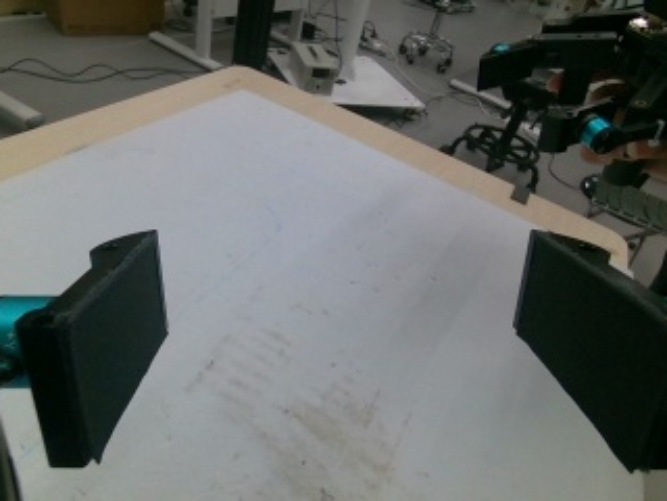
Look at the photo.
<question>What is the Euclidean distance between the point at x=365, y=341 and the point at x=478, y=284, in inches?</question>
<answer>Close to 5.4 inches.</answer>
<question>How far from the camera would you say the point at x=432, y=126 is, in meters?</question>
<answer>Roughly 2.303 meters.</answer>
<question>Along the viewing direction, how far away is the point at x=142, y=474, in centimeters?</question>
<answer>22.0 centimeters.</answer>
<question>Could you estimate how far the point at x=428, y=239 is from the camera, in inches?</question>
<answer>17.3 inches from the camera.</answer>
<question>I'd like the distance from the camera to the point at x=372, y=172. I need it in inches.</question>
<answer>The camera is 20.1 inches from the point at x=372, y=172.</answer>
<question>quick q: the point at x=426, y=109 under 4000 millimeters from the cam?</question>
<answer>Yes</answer>
